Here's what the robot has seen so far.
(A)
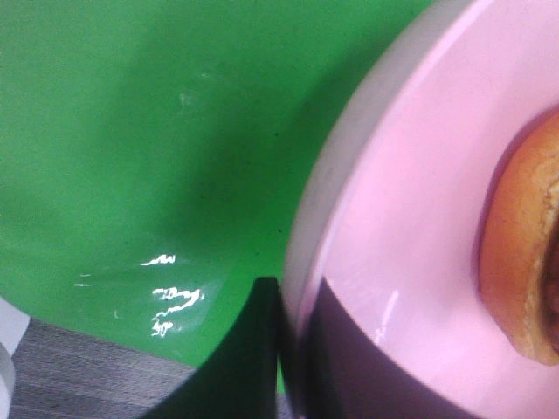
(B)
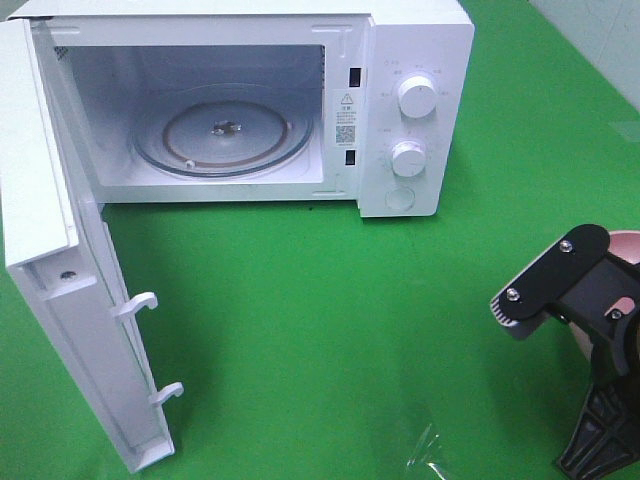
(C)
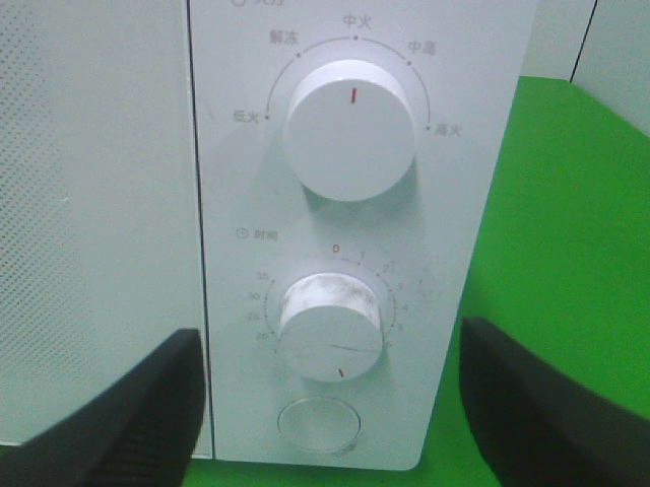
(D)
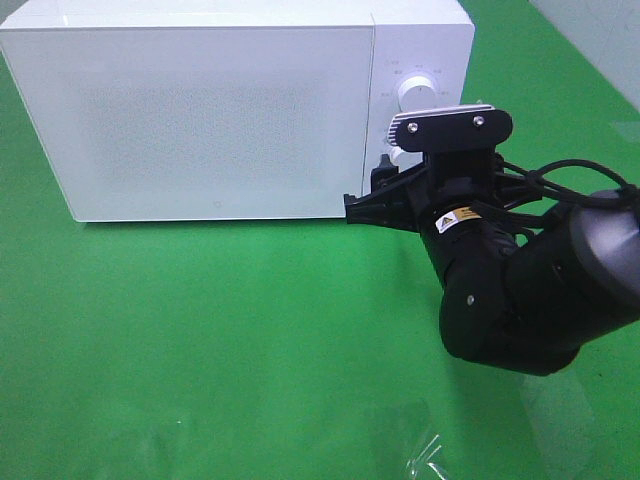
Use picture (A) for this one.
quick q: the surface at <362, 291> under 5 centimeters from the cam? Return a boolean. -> False
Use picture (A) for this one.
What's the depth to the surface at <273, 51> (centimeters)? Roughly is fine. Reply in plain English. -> Looks like 18 centimeters.
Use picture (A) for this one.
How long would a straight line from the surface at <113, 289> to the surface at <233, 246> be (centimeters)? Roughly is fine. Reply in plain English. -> Around 5 centimeters.
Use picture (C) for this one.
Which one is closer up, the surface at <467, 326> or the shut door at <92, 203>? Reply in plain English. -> That's the surface at <467, 326>.
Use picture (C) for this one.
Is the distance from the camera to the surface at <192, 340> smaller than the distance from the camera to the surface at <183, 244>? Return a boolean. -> True
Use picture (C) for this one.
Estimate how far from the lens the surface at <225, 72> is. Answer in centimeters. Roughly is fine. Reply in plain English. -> That's 15 centimeters.
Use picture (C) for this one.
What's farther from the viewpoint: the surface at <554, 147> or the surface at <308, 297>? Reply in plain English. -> My answer is the surface at <554, 147>.
